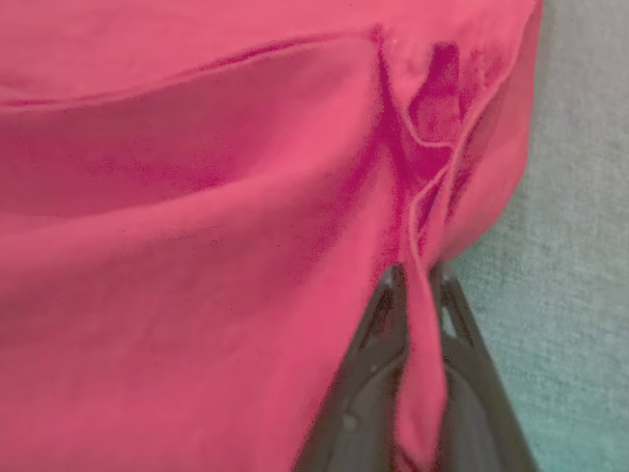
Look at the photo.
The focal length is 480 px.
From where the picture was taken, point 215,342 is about 10.3cm away.
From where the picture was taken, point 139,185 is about 11.8cm away.
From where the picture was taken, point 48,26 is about 14.1cm away.
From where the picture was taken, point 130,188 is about 11.8cm away.
